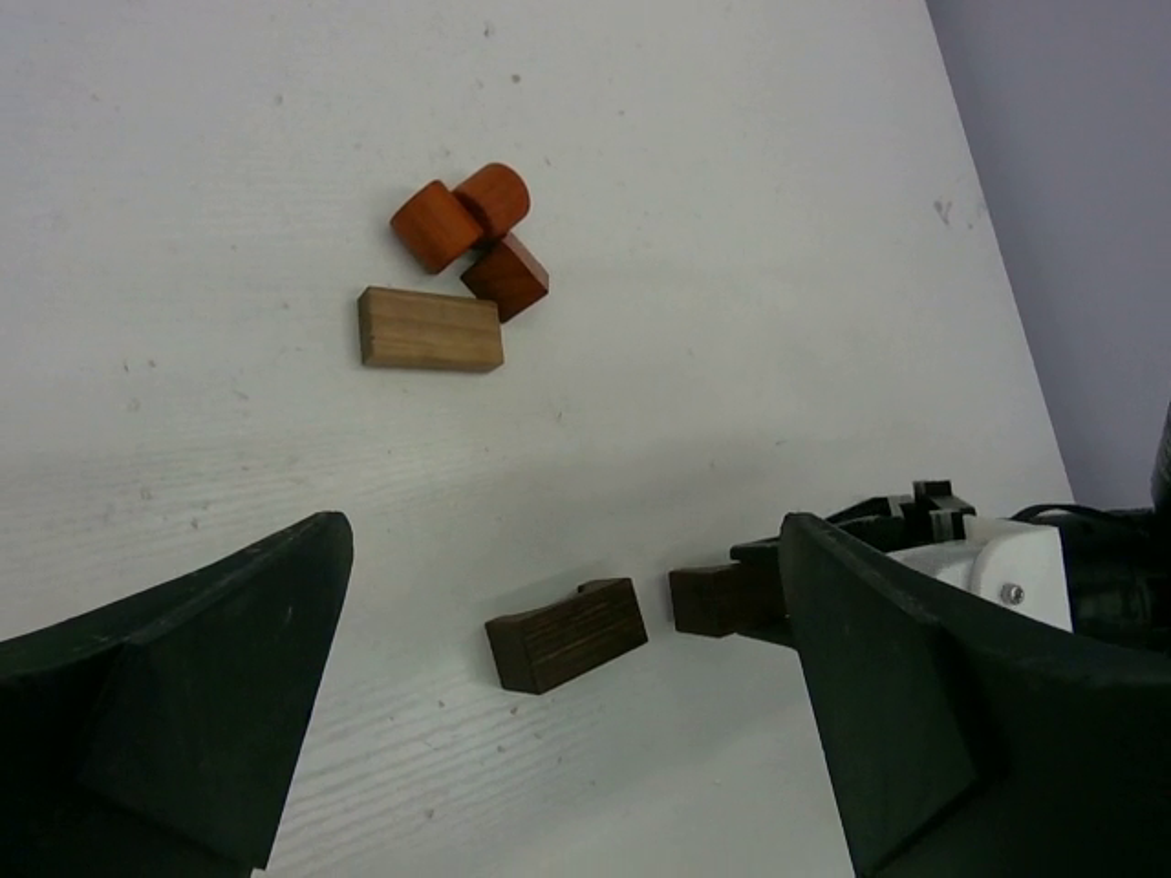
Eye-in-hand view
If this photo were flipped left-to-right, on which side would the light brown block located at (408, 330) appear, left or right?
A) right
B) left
A)
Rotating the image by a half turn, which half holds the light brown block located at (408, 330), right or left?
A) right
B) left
A)
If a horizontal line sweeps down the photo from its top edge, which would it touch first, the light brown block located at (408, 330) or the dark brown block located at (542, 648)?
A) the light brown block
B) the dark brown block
A)
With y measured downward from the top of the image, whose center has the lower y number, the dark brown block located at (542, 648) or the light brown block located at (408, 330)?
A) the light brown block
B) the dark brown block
A)
